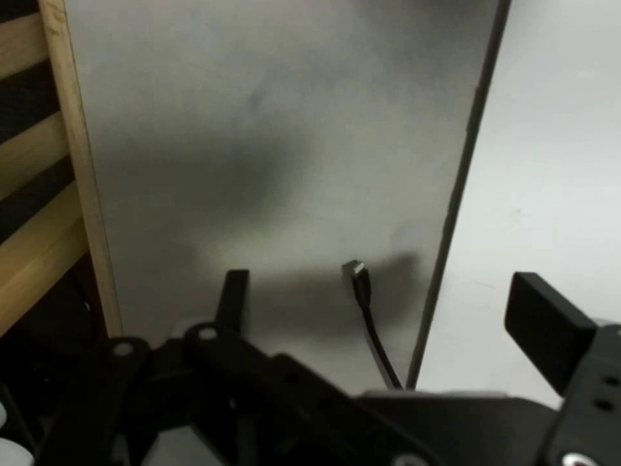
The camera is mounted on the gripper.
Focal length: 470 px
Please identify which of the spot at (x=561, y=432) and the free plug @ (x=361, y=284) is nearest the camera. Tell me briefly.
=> The spot at (x=561, y=432) is closer.
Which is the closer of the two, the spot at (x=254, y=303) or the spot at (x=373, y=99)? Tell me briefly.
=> That's the spot at (x=373, y=99).
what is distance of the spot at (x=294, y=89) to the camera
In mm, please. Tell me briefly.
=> 177 mm.
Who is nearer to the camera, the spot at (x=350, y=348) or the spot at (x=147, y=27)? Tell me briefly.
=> The spot at (x=147, y=27) is the nearer one.
